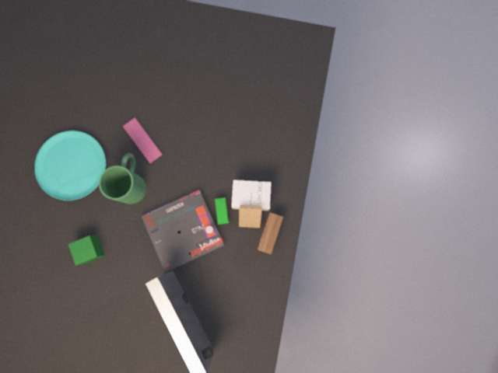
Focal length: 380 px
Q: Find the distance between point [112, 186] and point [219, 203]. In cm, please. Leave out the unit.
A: 24.0
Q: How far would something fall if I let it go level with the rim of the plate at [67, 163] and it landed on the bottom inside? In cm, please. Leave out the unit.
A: 0.9
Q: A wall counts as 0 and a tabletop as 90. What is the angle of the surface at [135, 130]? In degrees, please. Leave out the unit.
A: 90
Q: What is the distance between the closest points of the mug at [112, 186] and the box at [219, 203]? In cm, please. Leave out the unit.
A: 16.0
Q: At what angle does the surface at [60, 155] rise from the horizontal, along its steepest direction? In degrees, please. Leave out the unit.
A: 0
